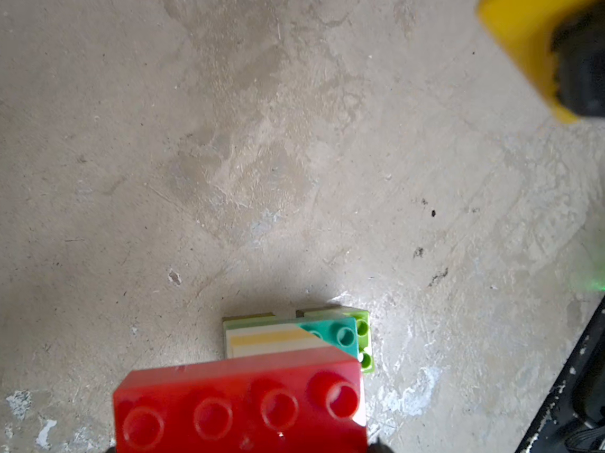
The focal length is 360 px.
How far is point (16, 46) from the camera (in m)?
0.211
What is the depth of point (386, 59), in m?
0.239
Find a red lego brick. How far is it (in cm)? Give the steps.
Position in the image: (236, 433)
Opposite edges: (117, 451), (363, 419)
Size in the image = √((363 - 117)² + (451 - 419)²) = 248 px
Actual size ≈ 6.1 cm
Depth = focal length · actual size / size in the image = 360 · 6.1 / 248 = 8.9 cm
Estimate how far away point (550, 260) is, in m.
0.252
